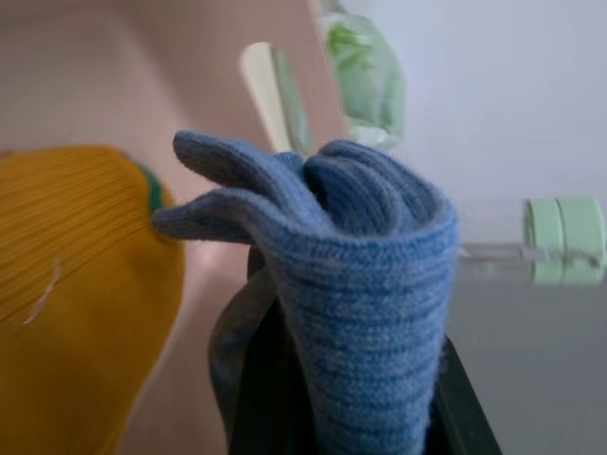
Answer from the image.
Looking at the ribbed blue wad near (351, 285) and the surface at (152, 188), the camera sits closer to the ribbed blue wad near (351, 285).
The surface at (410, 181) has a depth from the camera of 66 millimetres.
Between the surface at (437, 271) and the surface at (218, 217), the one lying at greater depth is the surface at (218, 217).
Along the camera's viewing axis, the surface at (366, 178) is 65 millimetres out.
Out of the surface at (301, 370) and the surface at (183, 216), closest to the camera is the surface at (301, 370).
